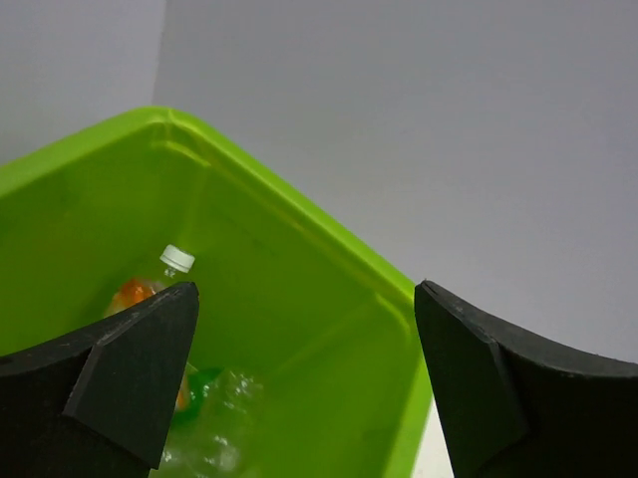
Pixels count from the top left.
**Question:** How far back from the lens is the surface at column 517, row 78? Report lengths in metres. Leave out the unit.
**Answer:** 0.404

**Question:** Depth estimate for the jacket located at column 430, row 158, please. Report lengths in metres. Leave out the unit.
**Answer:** Not in frame

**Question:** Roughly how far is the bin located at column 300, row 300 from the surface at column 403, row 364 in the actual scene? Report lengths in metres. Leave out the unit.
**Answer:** 0.110

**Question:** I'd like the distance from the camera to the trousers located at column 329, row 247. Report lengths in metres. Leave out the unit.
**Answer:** No trousers in this image

